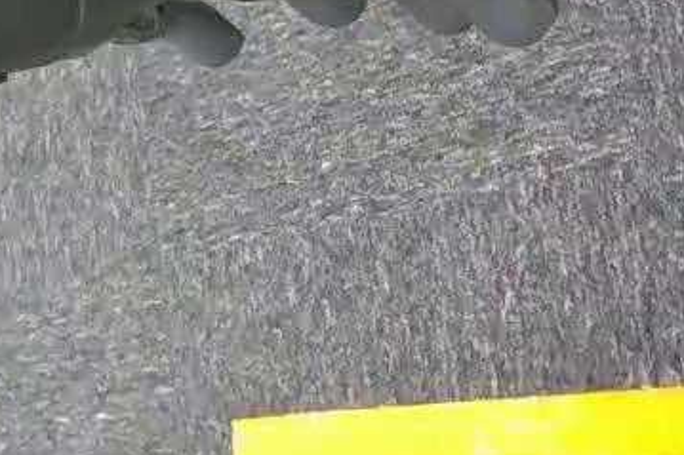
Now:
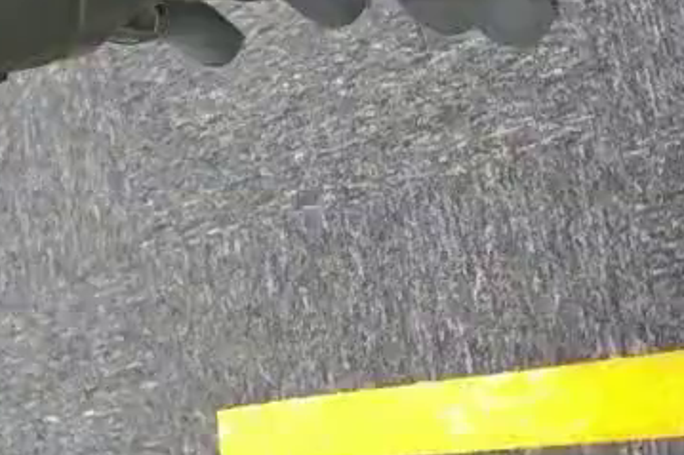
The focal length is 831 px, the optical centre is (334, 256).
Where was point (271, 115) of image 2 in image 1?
[299, 121]
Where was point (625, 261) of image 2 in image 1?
[661, 289]
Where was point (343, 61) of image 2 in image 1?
[376, 70]
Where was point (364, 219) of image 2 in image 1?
[392, 233]
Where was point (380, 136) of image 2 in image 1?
[411, 148]
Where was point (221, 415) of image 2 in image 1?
[236, 425]
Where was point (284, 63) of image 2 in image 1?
[315, 70]
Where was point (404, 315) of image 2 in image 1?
[429, 332]
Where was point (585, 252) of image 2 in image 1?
[620, 277]
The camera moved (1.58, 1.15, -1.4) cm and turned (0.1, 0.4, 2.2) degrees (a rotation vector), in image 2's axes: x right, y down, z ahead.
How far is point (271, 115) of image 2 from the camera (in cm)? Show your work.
Match in image 1: (299, 121)
Lens distortion: small
Corrected for the turn = (299, 121) rotated by (-0.1, -0.4, -2.2) degrees = (288, 124)
Parallax in x = 288 − 271 = 17 px
Pixels from centre = 288 − 334 = -46 px
Depth = (focal length × move right − pixels from centre × move ahead) / parallax = (831 × 1.58 − (-46) × (-1.4)) / 17 = (1312.98 − 64.4) / 17 = 1248.58 / 17 = 73.4 cm
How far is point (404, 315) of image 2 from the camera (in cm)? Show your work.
Match in image 1: (429, 332)
Lens distortion: small
Corrected for the turn = (429, 332) rotated by (-0.1, -0.4, -2.2) degrees = (426, 330)
Parallax in x = 426 − 404 = 22 px
Pixels from centre = 426 − 334 = 92 px
Depth = (focal length × move right − pixels from centre × move ahead) / parallax = (831 × 1.58 − 92 × (-1.4)) / 22 = (1312.98 − (-128.8)) / 22 = 1441.78 / 22 = 65.5 cm
